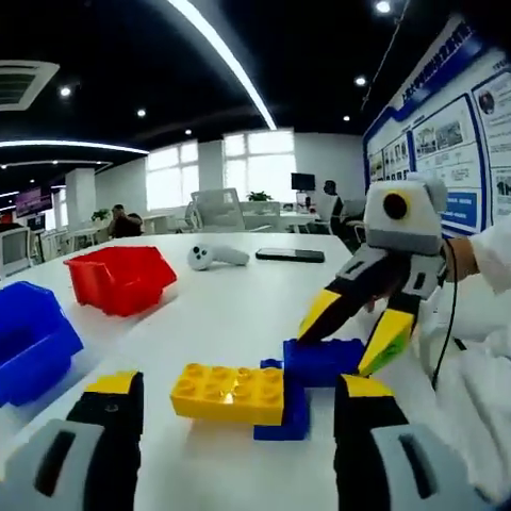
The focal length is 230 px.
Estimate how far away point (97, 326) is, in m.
0.26
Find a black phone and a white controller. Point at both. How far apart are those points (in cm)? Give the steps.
Black phone: at (269, 254), depth ≈ 52.9 cm
White controller: at (202, 254), depth ≈ 46.4 cm
Difference across the image ≈ 15.1 cm
Depth difference = 52.9 − 46.4 = 6.5 cm
Straight-line distance = √(difference across the image² + depth difference²) = √(15.1² + 6.5²) = 16.4 cm
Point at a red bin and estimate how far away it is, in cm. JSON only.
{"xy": [129, 274], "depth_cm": 37.5}
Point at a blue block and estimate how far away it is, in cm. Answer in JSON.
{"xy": [314, 364], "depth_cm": 12.9}
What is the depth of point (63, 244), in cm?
384.5
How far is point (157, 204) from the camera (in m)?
5.15
